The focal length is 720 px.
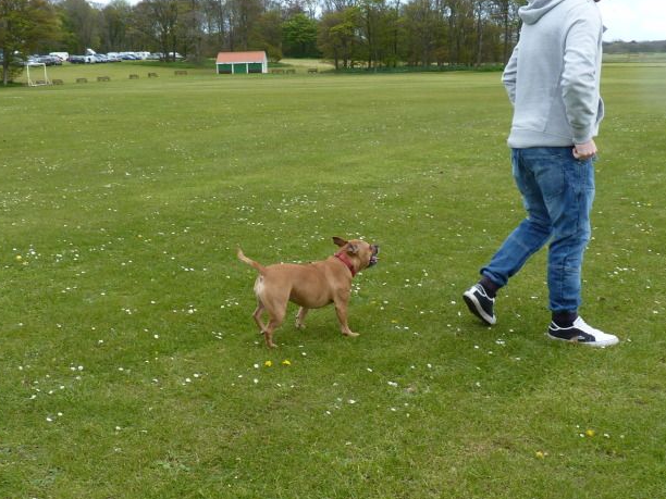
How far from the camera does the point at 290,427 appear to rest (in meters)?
5.46

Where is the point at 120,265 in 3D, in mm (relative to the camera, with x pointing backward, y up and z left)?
(-9647, -222, 2907)

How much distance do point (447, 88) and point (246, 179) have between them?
37.5m

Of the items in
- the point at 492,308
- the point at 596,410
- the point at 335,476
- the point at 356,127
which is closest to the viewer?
the point at 335,476

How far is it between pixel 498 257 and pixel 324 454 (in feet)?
10.8

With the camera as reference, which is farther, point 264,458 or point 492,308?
point 492,308

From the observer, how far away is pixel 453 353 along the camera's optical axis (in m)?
6.95

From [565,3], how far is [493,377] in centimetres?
331

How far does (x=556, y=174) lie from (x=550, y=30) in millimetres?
1257

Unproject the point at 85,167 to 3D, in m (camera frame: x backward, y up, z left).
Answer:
(-18.09, 2.10, 6.35)

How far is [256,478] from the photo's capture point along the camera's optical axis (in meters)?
4.77

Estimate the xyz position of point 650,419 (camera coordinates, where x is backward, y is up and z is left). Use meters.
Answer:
(-5.76, -1.31, -2.42)

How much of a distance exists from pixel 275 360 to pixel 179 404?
1.17 m

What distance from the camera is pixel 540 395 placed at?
6.11 meters

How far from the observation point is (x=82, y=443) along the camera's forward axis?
5.13 metres

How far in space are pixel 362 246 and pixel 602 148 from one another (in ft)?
50.9

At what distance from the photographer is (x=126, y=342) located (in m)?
6.95

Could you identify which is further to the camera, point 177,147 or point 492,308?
point 177,147

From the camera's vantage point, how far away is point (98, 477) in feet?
15.4

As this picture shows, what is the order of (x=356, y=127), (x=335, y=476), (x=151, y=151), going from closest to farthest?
(x=335, y=476), (x=151, y=151), (x=356, y=127)

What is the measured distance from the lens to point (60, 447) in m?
5.05

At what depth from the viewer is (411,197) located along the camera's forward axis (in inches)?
572

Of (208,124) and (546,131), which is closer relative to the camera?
(546,131)
